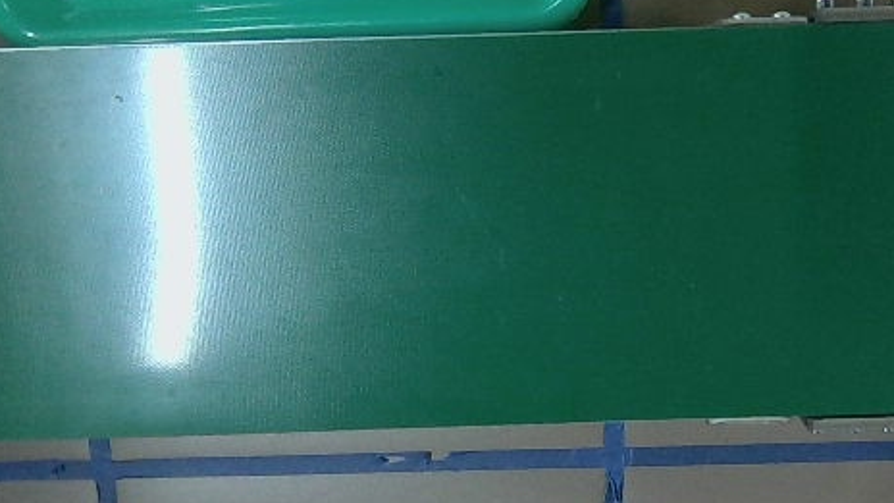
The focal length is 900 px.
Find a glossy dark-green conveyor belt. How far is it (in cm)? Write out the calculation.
Pixel: (731, 220)
Opposite edges: (482, 37), (493, 422)
Apparent size = √((493 − 482)² + (422 − 37)²) = 385 px
Real size ≈ 14.6 cm
Distance = focal length × real size / apparent size = 900 × 14.6 / 385 = 34.1 cm
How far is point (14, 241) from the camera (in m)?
0.338
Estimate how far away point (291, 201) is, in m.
0.336
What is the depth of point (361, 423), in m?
0.353
